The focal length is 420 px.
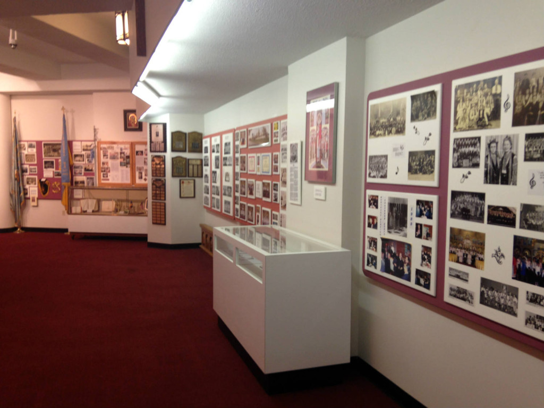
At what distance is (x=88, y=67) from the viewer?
9875 millimetres

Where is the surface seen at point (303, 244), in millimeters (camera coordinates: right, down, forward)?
(257, 332, 3463)

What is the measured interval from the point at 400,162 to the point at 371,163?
35 cm

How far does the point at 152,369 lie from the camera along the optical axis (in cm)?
356

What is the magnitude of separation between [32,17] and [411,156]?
5.29 metres

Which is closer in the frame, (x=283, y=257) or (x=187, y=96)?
(x=283, y=257)

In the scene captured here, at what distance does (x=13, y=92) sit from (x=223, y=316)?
933 centimetres

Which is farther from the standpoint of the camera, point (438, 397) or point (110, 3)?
point (110, 3)

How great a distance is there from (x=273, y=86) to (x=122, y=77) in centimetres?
580

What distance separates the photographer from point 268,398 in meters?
3.10

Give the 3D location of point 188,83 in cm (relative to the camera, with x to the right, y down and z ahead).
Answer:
(-105, -152, 525)

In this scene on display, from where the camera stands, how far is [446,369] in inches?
103

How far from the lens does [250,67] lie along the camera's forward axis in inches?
176

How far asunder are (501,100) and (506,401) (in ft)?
5.22

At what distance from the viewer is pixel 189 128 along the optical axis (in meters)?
8.67

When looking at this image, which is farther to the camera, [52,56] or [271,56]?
[52,56]

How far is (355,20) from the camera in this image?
2951 mm

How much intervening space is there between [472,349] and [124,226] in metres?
8.62

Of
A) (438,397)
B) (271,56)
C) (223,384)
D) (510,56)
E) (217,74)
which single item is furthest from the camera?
(217,74)

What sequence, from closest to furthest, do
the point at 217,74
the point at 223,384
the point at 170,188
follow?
the point at 223,384 → the point at 217,74 → the point at 170,188

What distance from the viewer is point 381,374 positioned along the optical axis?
3264 mm

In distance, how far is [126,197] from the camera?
10.4 metres

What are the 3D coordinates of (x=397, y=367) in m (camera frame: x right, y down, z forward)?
(0.92, 1.20, 3.08)
